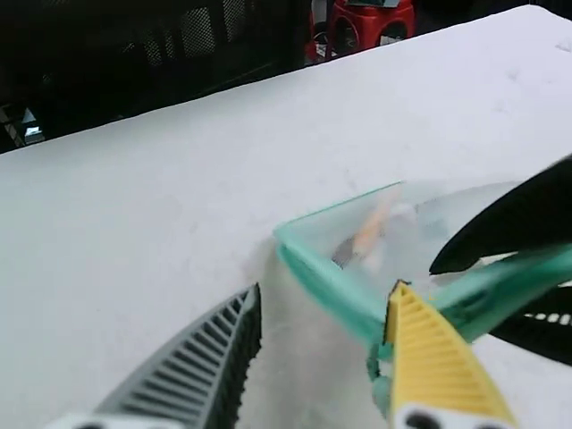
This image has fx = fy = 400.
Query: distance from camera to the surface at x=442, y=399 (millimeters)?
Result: Around 84mm.
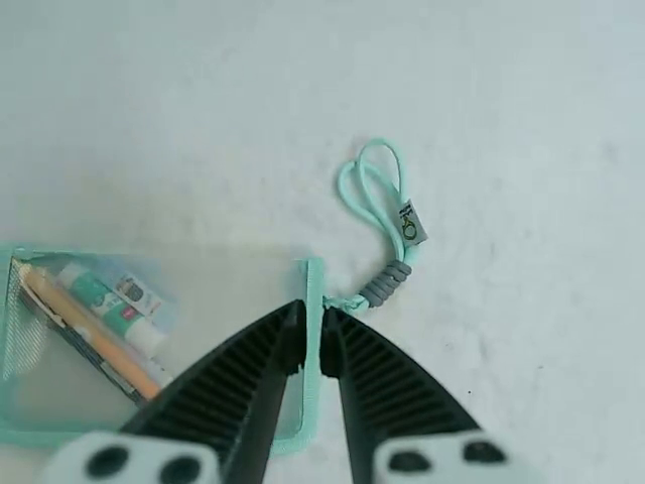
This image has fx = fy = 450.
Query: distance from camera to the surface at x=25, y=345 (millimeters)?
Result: Around 312mm.
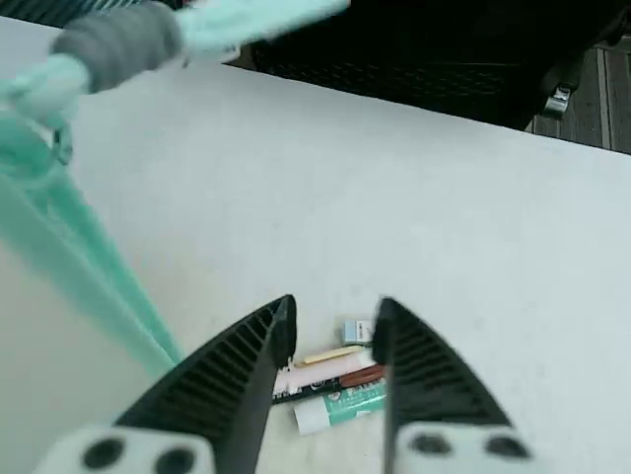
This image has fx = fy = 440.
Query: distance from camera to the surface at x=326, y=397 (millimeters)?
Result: Around 317mm.
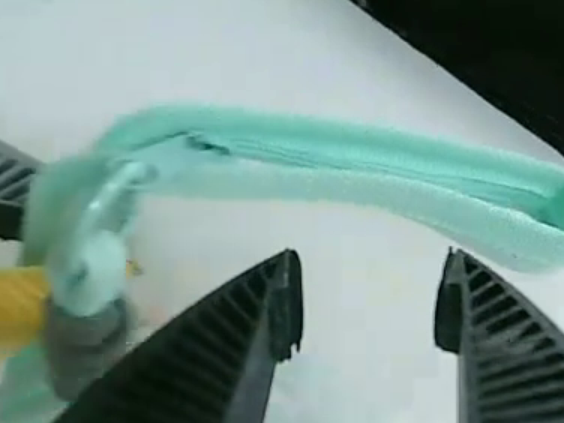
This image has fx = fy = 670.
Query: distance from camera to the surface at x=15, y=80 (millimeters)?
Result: Around 412mm.
